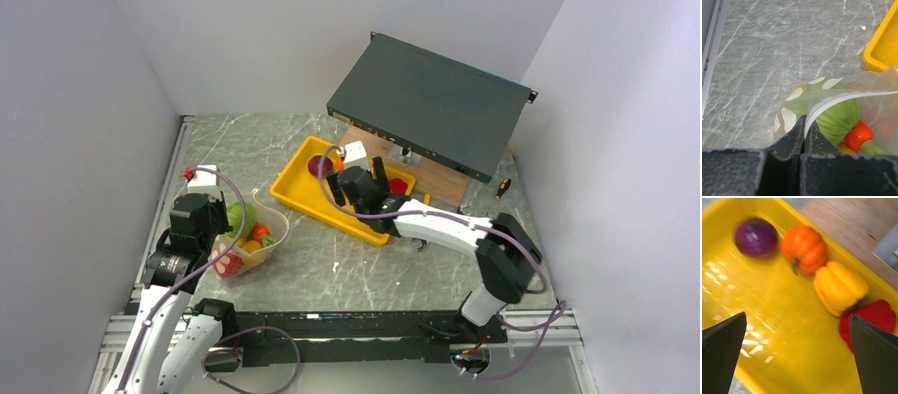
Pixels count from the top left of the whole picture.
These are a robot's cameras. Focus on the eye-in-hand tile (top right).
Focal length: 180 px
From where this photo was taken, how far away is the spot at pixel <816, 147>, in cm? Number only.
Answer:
8
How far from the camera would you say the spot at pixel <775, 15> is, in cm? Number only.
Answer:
42
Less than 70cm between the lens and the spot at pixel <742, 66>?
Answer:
Yes.
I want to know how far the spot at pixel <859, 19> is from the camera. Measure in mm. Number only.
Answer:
391
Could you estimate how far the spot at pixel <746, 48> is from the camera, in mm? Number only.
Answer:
406
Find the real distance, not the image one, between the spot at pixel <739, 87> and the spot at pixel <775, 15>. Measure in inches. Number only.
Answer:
7
